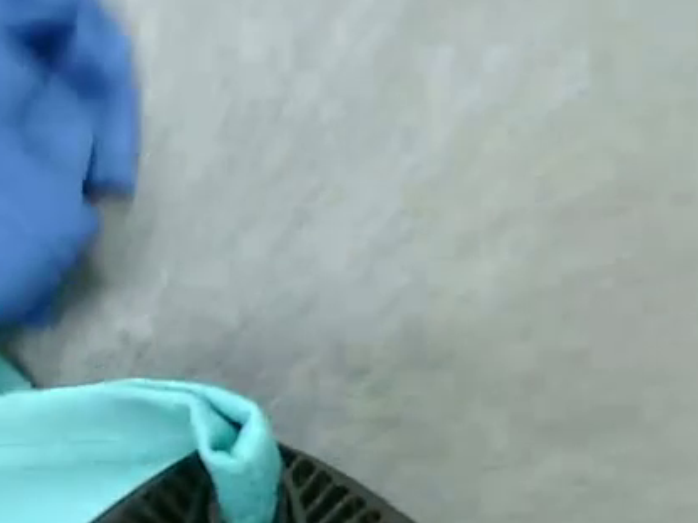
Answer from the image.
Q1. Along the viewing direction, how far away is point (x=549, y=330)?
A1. 301 mm.

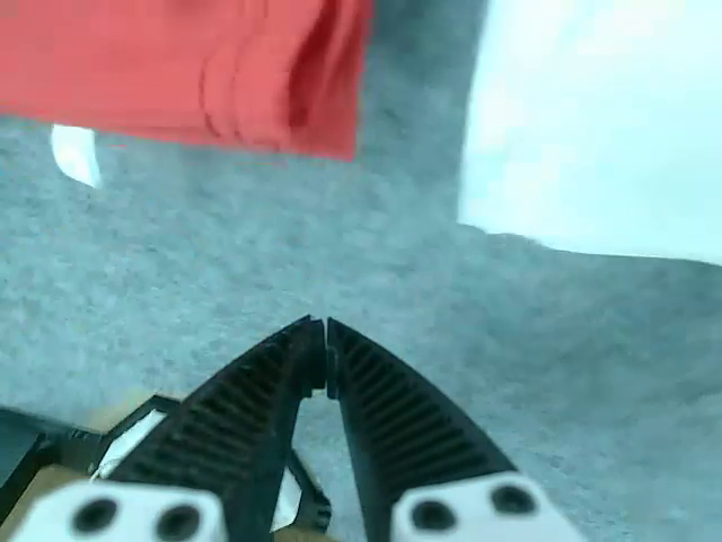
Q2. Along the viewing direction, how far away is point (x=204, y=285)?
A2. 206 mm.

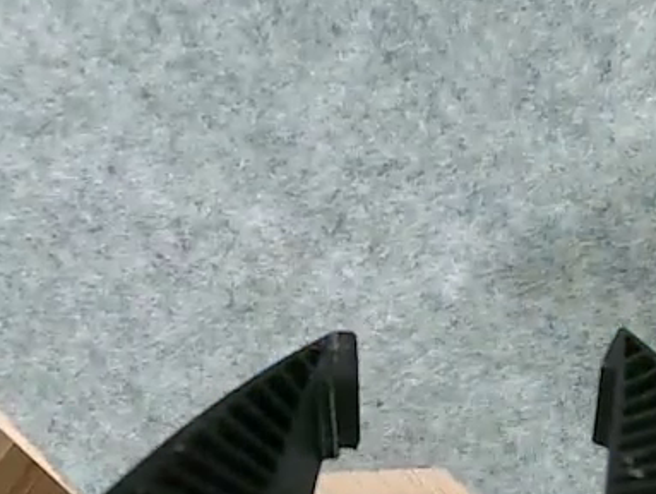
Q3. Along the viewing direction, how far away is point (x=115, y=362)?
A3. 217 mm.

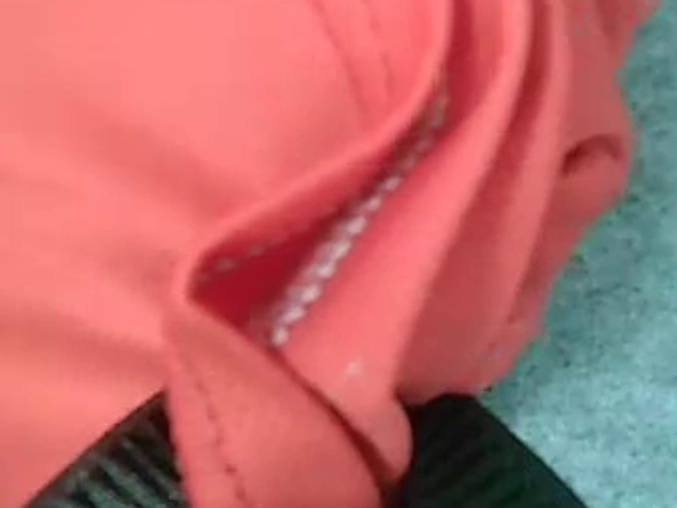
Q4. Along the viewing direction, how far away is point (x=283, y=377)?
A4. 97 mm.

